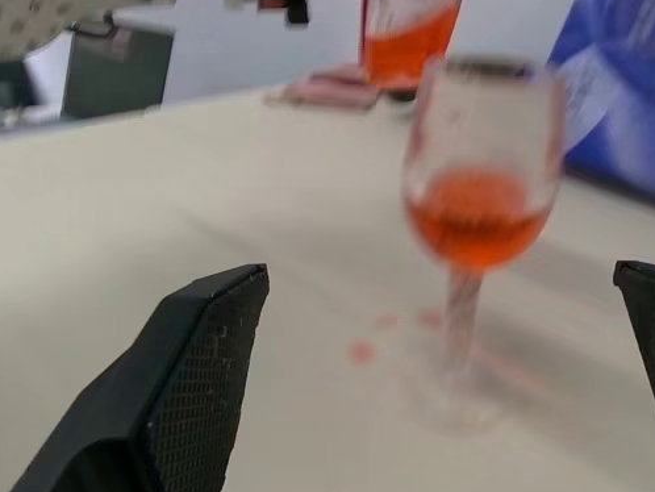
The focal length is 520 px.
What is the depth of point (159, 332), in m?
0.070
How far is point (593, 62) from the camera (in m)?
0.552
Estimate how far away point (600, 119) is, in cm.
53.8
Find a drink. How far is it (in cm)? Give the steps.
Position in the image: (471, 217)
Opposite edges: (435, 252), (514, 177)
Size in pixels = √((514 - 435)² + (252 - 177)²) = 109 px
Actual size ≈ 5.2 cm
Depth = focal length × actual size / size in pixels = 520 × 5.2 / 109 = 24.8 cm
